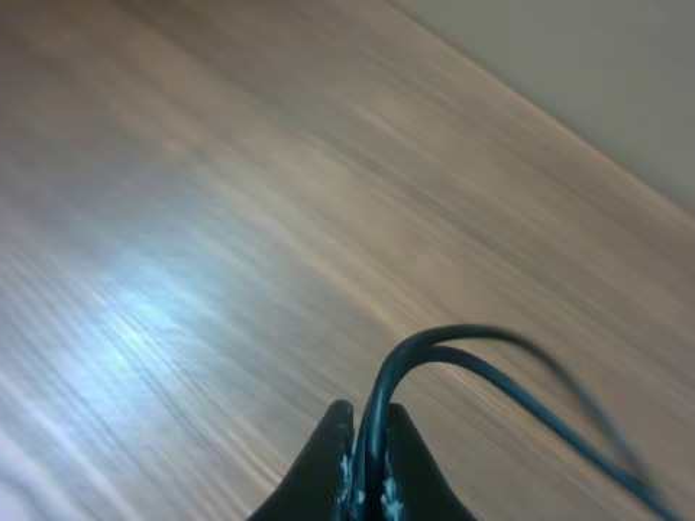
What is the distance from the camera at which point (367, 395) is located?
34.8cm

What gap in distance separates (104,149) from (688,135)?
0.591 metres

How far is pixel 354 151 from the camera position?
471 millimetres

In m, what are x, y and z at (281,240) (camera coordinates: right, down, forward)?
(-0.055, -0.016, 0.399)

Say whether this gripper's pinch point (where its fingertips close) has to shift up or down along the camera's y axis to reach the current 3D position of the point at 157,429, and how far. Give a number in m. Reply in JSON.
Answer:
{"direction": "down", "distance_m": 0.075}

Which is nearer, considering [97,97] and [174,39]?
[97,97]

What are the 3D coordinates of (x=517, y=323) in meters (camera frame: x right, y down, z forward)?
(0.152, 0.056, 0.412)

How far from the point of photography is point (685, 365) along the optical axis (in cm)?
43.2

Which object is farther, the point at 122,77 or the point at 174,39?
the point at 174,39

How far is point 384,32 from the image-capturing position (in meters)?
0.586

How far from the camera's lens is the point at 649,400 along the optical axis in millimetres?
403

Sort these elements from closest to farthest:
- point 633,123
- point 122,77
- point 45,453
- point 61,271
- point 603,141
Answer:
point 45,453 → point 61,271 → point 122,77 → point 633,123 → point 603,141

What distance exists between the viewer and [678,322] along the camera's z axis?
0.458 m

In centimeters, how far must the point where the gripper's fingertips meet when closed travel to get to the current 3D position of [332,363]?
26.4

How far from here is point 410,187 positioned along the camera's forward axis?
0.464 metres

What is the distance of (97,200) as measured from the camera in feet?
1.248

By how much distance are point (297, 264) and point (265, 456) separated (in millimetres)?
150

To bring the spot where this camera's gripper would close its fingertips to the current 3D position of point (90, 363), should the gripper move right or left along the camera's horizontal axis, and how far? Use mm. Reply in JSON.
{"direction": "left", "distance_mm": 174}

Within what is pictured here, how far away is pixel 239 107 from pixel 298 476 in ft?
1.472

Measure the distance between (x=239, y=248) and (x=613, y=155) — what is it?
467 mm

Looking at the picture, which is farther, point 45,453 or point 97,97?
point 97,97

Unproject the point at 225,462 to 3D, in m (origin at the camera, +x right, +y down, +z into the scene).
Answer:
(-0.079, 0.130, 0.306)

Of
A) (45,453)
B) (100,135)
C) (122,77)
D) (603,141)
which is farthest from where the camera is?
(603,141)

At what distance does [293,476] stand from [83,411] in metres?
0.294

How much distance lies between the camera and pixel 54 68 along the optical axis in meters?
0.437

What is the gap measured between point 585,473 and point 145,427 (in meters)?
0.325

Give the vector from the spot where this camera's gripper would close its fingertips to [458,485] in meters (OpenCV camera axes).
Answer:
(0.075, 0.127, 0.235)
